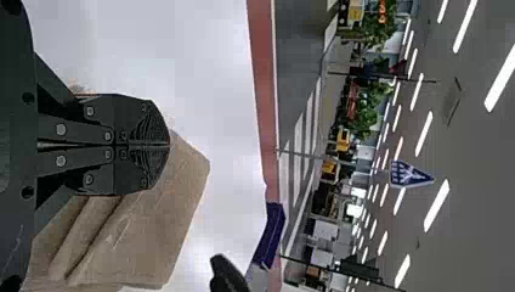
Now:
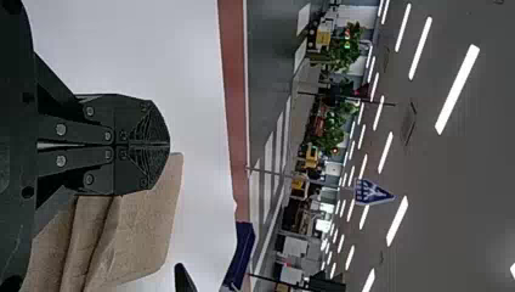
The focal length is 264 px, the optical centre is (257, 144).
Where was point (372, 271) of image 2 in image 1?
[407, 257]
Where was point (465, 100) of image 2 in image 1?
out of view
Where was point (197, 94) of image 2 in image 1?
[221, 49]
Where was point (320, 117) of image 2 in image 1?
[351, 98]
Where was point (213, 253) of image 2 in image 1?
[242, 226]
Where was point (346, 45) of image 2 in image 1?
[381, 19]
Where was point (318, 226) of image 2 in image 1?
[349, 211]
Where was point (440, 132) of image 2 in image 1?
[490, 108]
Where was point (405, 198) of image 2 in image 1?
[445, 182]
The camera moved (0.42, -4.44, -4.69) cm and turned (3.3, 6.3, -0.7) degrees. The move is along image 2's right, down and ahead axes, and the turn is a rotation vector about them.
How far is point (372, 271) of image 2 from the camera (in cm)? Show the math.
In image 1: (407, 257)
Lens distortion: small
Corrected for the turn = (407, 257) rotated by (-3.3, -6.3, 0.7) degrees = (373, 270)
Shift in x = 373 - 372 = 1 px, too small to triangulate
Estimated depth ~ 606.4 cm
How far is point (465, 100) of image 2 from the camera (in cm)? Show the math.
In image 1: out of view, so can't triangulate
Estimated depth ~ 330.4 cm
